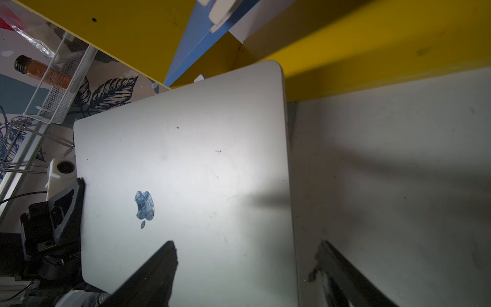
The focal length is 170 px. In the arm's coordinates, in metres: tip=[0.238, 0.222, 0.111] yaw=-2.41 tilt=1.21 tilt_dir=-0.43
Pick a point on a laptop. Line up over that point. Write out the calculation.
Laptop: at (183, 156)
Where the gripper would land: (275, 253)
Gap right in the image ≈ -0.053 m
Gap up in the image ≈ 0.068 m
Image right, in the arm's axes = (cos(yaw), sin(yaw)) = (cos(-2.41), sin(-2.41)) = (-0.744, -0.668)
Image up, in the arm's axes = (-sin(yaw), cos(yaw)) = (0.668, -0.744)
Move = gap right · image right + gap up · image up = -0.053 · (-0.744, -0.668) + 0.068 · (0.668, -0.744) = (0.085, -0.015) m
Target = tip + move = (0.238, 0.222) + (0.085, -0.015) = (0.323, 0.207) m
Length of the move = √(0.085² + (-0.015)²) = 0.086 m
Already lined up (within 0.02 m)? 0.086 ≥ 0.02, so no
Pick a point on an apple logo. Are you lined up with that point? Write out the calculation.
Apple logo: at (144, 199)
Where the gripper would land: (275, 253)
Gap right in the image ≈ -0.118 m
Gap up in the image ≈ 0.045 m
Image right, in the arm's axes = (cos(yaw), sin(yaw)) = (cos(-2.41), sin(-2.41)) = (-0.744, -0.668)
Image up, in the arm's axes = (-sin(yaw), cos(yaw)) = (0.668, -0.744)
Move = gap right · image right + gap up · image up = -0.118 · (-0.744, -0.668) + 0.045 · (0.668, -0.744) = (0.118, 0.045) m
Target = tip + move = (0.238, 0.222) + (0.118, 0.045) = (0.356, 0.267) m
Length of the move = √(0.118² + 0.045²) = 0.126 m
Lined up (within 0.02 m)? 0.126 ≥ 0.02, so no
